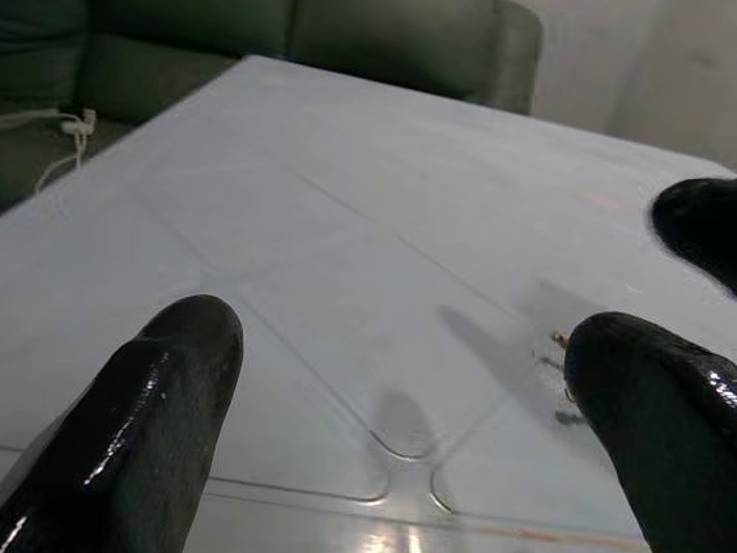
Q: Compute the depth of the spot at (392, 432) in camera coordinates. A rough figure will do. Don't use digits.
A: seventeen centimetres
Q: What's the depth of the spot at (9, 262) in this frame? A rough figure will do. Don't use digits.
A: twenty centimetres
Q: Is the spot at (269, 532) set back farther from the camera than the spot at (140, 281)?
A: no
